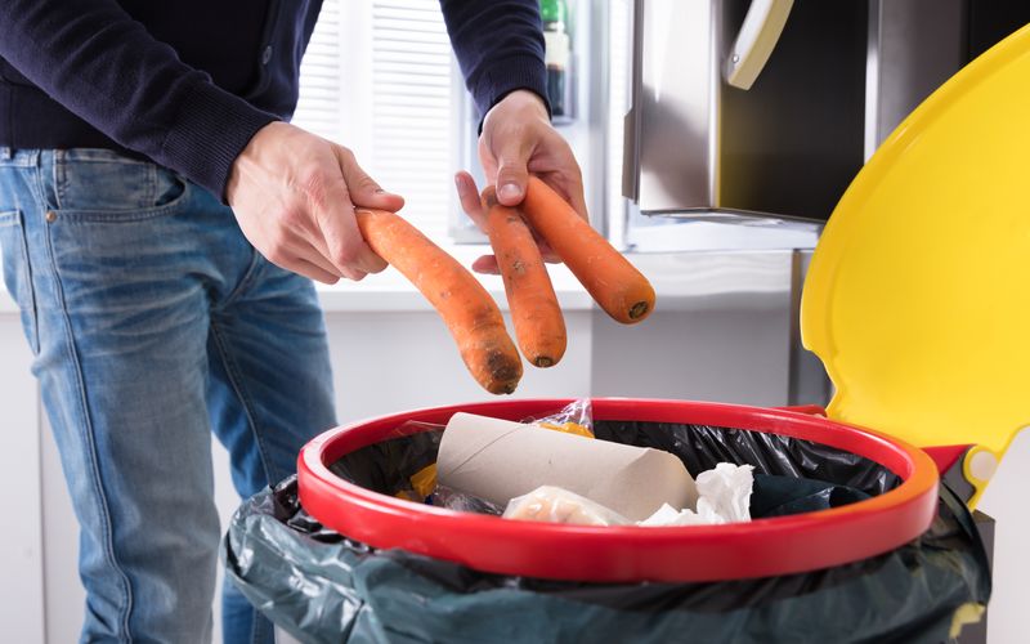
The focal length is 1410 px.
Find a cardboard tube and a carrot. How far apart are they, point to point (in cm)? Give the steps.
Cardboard tube: pixel (558, 464), depth ~ 108.4 cm
Carrot: pixel (448, 298), depth ~ 101.7 cm
Offset in the image plane ~ 15.0 cm
Depth offset = 108.4 - 101.7 = 6.7 cm
Straight-line distance = sqrt(offset in the image plane**2 + depth offset**2) = sqrt(15.0**2 + 6.7**2) = 16.4 cm
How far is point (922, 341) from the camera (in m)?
1.21
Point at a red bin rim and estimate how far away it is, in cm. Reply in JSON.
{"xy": [632, 542], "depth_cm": 82.6}
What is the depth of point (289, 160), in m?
1.15
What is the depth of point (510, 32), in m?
1.58
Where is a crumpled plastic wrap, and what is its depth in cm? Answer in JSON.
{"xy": [561, 509], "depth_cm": 94.5}
